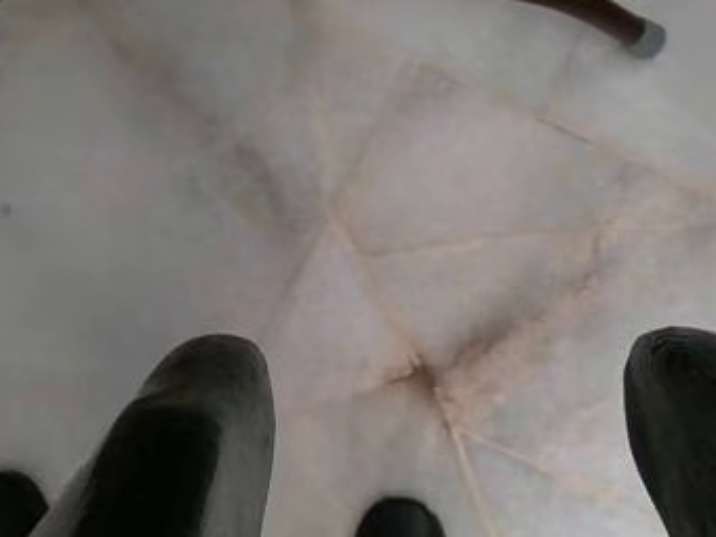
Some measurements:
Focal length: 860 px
> So how far away from us is the spot at pixel (302,49) in this picture? [inches]
27.3 inches
> what depth is the spot at pixel (367,97) at
[inches]
26.7 inches
> what depth is the spot at pixel (392,449) at
[inches]
24.5 inches
> Distance from camera to the spot at pixel (586,51) minus distance to the spot at pixel (666,392): what is it? [inches]
22.8 inches
> Camera-to-spot at pixel (154,295) range? [inches]
26.2 inches
> I want to know how far the spot at pixel (586,51) is from the spot at pixel (302,49). [inches]
8.9 inches
> What's the distance from my viewpoint to the spot at pixel (535,175)? [inches]
25.7 inches
